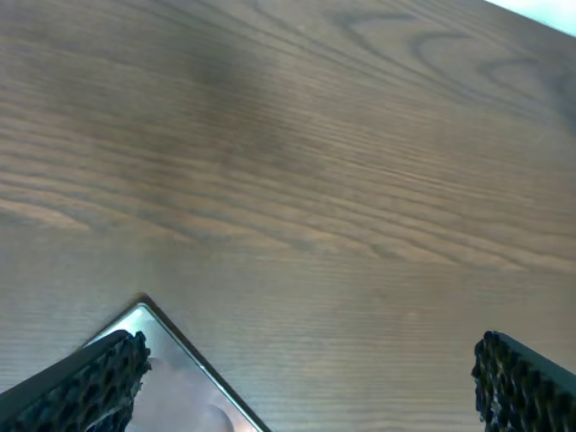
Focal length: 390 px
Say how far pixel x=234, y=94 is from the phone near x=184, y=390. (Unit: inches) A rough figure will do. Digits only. 10
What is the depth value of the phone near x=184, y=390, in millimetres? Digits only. 298
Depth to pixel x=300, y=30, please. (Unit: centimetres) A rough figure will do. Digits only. 39
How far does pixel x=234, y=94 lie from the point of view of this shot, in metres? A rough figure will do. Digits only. 0.36
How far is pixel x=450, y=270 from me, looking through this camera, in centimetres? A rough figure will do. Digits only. 40
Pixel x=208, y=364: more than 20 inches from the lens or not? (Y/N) N
